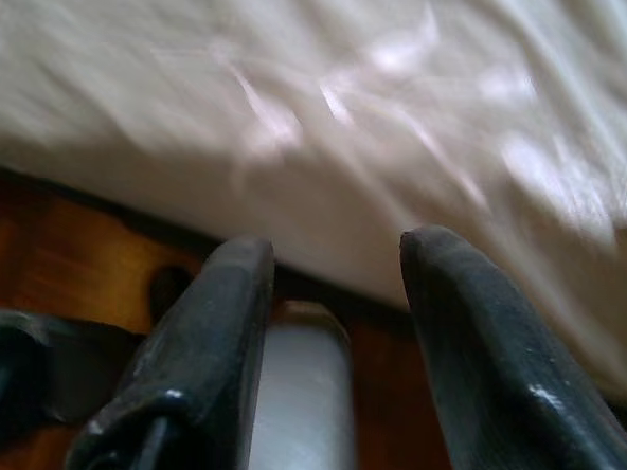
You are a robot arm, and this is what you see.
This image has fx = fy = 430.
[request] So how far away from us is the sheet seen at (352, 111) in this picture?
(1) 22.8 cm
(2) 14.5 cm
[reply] 1
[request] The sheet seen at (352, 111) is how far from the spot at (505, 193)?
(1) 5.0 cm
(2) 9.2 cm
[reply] 2
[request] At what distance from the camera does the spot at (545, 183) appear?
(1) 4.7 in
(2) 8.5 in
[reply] 2
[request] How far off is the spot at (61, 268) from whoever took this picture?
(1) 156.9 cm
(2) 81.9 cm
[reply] 2
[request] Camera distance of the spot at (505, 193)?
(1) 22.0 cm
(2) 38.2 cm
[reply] 1
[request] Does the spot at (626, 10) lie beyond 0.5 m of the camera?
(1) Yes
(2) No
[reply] 2
